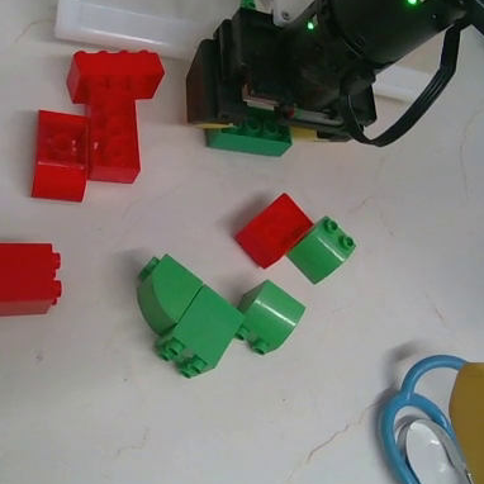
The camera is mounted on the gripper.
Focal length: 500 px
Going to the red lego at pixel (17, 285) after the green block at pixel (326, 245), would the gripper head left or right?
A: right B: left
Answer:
B
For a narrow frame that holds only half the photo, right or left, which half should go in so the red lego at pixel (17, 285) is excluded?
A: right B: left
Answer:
A
